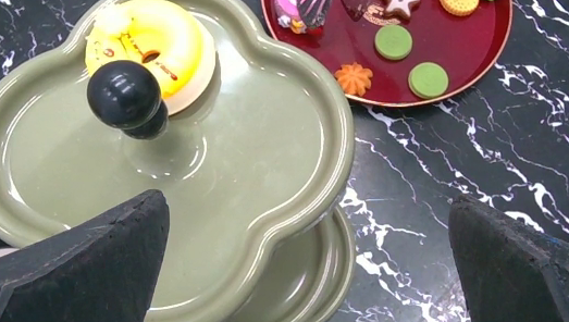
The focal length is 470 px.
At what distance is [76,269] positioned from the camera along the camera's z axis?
0.096 m

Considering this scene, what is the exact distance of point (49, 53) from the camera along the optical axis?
10.44 inches

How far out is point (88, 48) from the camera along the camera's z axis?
0.817 feet

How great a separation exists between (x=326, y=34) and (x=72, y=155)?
36.8cm

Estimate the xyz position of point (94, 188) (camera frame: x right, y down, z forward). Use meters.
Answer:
(-0.100, 0.014, 0.256)

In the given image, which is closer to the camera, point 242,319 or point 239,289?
point 239,289

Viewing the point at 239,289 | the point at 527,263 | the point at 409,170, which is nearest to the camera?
the point at 527,263

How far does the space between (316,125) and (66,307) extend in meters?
0.184

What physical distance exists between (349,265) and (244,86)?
0.851ft

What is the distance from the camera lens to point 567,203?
497 mm

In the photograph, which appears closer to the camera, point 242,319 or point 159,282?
point 159,282

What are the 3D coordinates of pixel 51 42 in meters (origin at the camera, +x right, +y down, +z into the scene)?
(-0.271, -0.138, 0.560)

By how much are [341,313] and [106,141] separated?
30.5 centimetres

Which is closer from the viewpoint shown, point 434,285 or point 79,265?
point 79,265

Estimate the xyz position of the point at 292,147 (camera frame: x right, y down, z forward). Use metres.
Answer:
(0.005, -0.008, 0.259)

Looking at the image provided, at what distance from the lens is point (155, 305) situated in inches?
9.38

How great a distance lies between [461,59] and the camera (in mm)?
543

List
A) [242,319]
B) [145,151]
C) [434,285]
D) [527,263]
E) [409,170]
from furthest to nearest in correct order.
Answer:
[409,170]
[434,285]
[242,319]
[145,151]
[527,263]

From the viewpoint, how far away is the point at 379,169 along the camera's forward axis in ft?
1.678

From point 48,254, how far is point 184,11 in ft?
0.629

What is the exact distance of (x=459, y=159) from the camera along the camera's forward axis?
514 mm

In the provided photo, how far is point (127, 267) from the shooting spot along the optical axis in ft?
0.398

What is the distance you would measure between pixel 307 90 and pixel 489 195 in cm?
32.6
